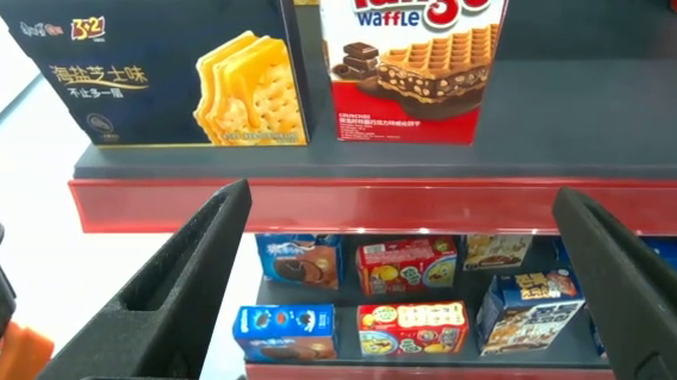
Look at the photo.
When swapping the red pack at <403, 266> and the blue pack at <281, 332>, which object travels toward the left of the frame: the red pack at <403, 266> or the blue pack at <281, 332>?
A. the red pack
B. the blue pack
A
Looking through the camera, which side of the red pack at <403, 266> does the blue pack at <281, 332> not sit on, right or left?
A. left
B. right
B
